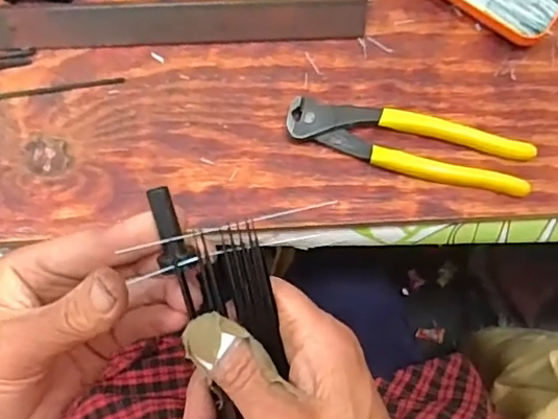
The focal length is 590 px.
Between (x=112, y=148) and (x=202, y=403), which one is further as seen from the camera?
(x=112, y=148)

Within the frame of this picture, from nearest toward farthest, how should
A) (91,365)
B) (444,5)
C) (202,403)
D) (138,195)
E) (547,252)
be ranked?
(202,403), (91,365), (138,195), (444,5), (547,252)

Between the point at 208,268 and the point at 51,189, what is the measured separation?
0.190 m

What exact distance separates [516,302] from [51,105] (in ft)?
3.085

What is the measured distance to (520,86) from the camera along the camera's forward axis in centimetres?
42.2

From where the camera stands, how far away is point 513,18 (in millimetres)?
421

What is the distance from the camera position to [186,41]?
16.92 inches

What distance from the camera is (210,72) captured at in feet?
1.389

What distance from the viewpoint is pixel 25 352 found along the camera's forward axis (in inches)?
9.64

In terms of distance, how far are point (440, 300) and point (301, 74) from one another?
0.830 meters

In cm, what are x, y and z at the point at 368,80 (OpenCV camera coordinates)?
(6.4, -8.9, 42.2)

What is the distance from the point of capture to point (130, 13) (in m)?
0.423

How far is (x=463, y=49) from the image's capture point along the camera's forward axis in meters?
0.430

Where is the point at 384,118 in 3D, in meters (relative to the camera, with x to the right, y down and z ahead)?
(0.072, -0.060, 0.404)

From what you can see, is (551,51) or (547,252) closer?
(551,51)

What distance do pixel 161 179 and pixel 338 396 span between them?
0.218 m

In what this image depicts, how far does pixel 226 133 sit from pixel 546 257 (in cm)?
86.4

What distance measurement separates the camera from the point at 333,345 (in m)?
0.250

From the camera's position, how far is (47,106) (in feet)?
1.373

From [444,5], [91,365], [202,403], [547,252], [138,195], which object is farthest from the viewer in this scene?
[547,252]

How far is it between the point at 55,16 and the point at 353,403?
13.24 inches

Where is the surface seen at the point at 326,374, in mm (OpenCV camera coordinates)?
(21, 71, 244)
